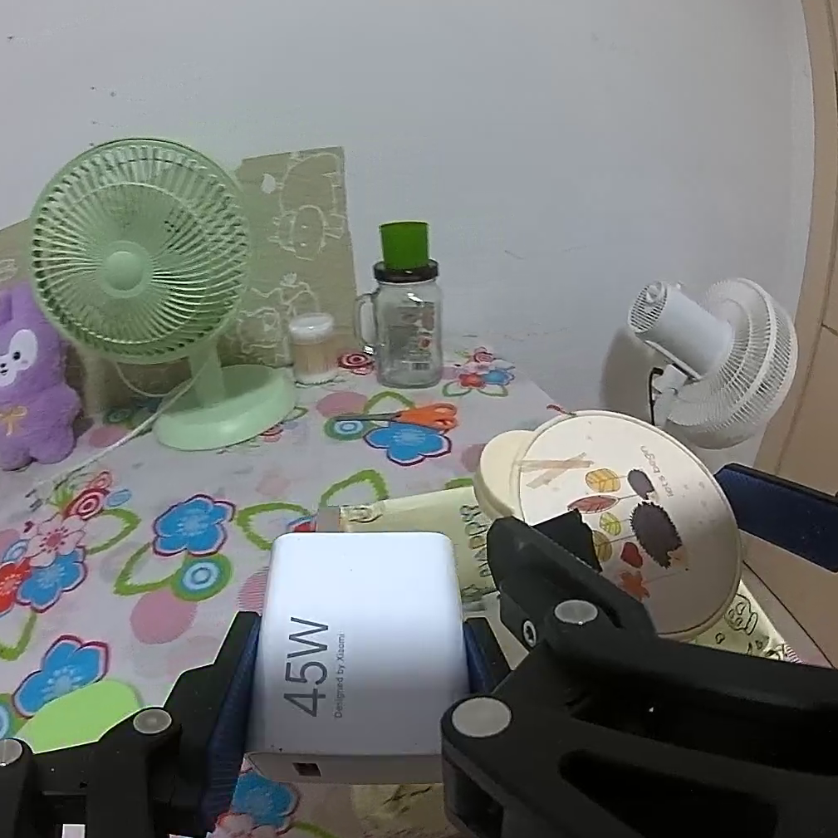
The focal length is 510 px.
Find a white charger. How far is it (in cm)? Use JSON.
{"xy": [363, 657], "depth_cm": 10.0}
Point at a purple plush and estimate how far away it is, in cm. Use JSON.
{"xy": [31, 409], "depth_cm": 50.3}
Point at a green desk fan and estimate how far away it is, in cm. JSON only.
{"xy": [137, 232], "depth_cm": 34.5}
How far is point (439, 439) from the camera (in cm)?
49.0
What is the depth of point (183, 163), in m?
0.326
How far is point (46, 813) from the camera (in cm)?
6.0
